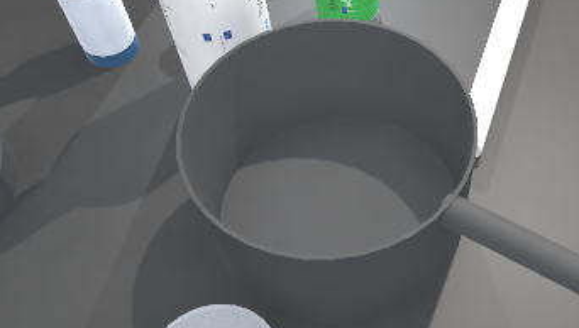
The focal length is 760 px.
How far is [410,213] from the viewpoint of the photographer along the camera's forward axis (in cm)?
59.7

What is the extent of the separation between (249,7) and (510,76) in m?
0.243

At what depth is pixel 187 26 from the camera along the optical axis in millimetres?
589

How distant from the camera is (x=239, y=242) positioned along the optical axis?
18.88 inches

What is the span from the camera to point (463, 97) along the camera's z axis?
1.724 feet

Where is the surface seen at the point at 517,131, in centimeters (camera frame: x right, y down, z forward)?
(19.4, -2.9, 63.3)

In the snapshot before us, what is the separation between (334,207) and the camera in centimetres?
61.0

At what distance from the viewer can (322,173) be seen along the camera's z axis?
62.9cm

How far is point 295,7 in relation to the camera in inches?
29.27

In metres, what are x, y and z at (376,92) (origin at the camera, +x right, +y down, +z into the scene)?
(0.071, -0.059, 0.624)

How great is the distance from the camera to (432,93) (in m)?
0.576
